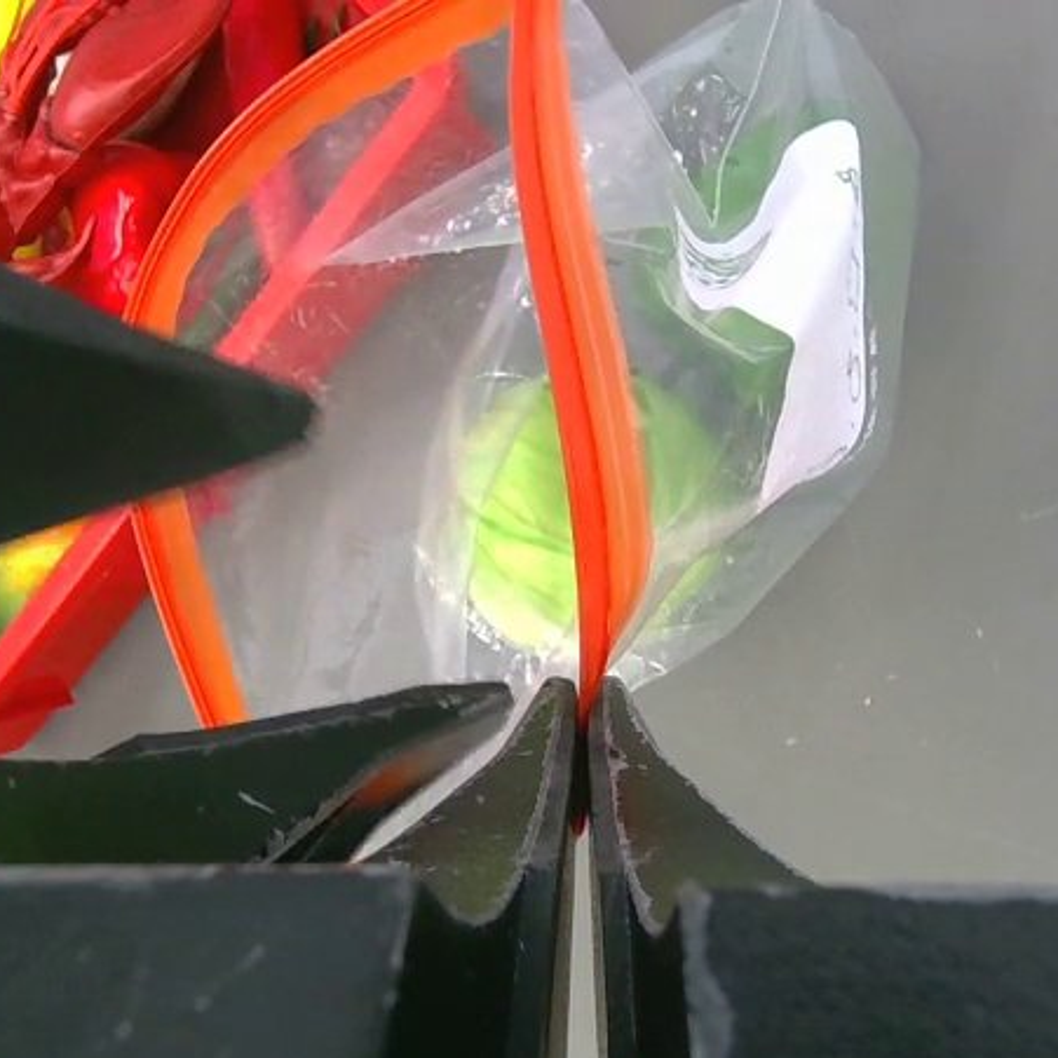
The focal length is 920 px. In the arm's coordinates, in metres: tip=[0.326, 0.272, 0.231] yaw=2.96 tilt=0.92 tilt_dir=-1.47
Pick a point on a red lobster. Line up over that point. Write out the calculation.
Red lobster: pixel (1, 165)
Where the gripper would land: (787, 624)
Gap right in the picture ≈ -0.289 m
Gap up in the picture ≈ 0.177 m
Picture right, in the arm's axes = (cos(yaw), sin(yaw)) = (cos(2.96), sin(2.96)) = (-0.984, 0.181)
Picture up, in the arm's axes = (-sin(yaw), cos(yaw)) = (-0.181, -0.984)
Move = gap right · picture right + gap up · picture up = -0.289 · (-0.984, 0.181) + 0.177 · (-0.181, -0.984) = (0.252, -0.226) m
New position = tip + move = (0.326, 0.272) + (0.252, -0.226) = (0.578, 0.046) m
Length of the move = √(0.252² + (-0.226)²) = 0.338 m
Lined up before moving (within 0.02 m)? 0.338 ≥ 0.02, so no
